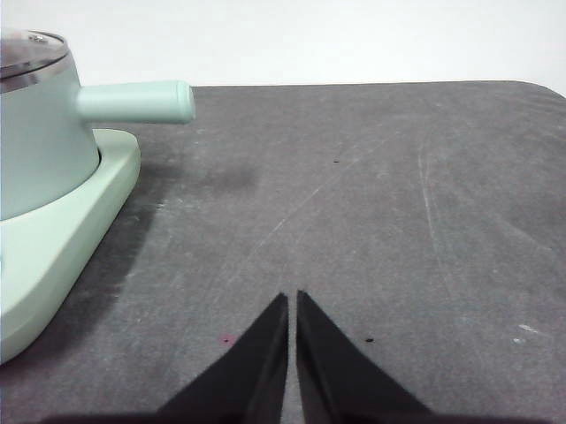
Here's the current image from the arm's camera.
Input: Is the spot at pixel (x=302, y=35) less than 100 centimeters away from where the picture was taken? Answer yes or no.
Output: Yes.
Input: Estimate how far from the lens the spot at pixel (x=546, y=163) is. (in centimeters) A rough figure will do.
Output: Measured from the camera, the spot at pixel (x=546, y=163) is 44 centimeters away.
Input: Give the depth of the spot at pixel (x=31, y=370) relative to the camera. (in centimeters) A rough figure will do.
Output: The camera's distance to the spot at pixel (x=31, y=370) comes out to 23 centimeters.
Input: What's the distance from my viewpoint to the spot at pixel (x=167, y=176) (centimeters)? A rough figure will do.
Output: The camera's distance to the spot at pixel (x=167, y=176) comes out to 43 centimeters.
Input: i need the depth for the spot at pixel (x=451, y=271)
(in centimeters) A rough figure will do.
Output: The range from the camera to the spot at pixel (x=451, y=271) is 30 centimeters.
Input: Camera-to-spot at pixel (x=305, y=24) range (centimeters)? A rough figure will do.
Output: The z-distance from the camera to the spot at pixel (x=305, y=24) is 64 centimeters.
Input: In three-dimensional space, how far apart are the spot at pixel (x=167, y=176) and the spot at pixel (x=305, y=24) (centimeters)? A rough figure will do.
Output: The vector from the spot at pixel (x=167, y=176) to the spot at pixel (x=305, y=24) has a length of 37 centimeters.
